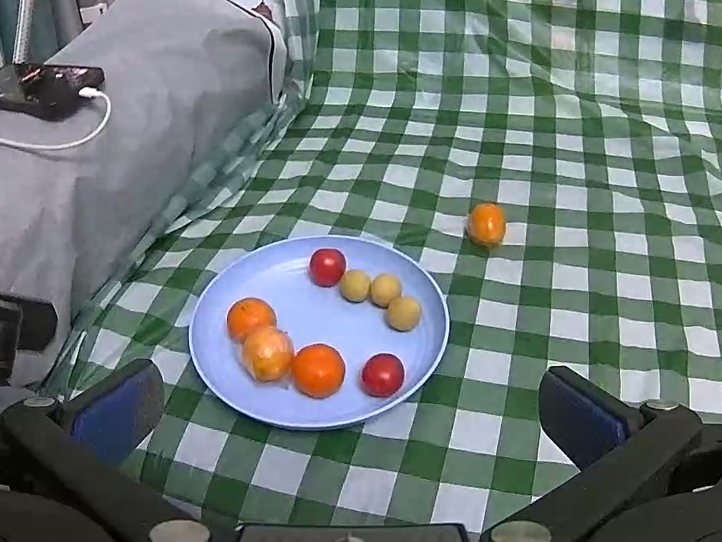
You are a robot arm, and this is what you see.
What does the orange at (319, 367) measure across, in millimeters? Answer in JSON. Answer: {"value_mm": 37}
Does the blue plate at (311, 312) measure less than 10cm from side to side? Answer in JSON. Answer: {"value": false}
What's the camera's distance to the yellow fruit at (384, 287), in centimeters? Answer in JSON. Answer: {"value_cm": 47.0}
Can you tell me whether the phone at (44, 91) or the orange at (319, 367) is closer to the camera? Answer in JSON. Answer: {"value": "orange"}
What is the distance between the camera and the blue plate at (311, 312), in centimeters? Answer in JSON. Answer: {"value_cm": 47.3}
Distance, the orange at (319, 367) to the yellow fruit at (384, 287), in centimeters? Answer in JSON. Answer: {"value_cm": 10.1}
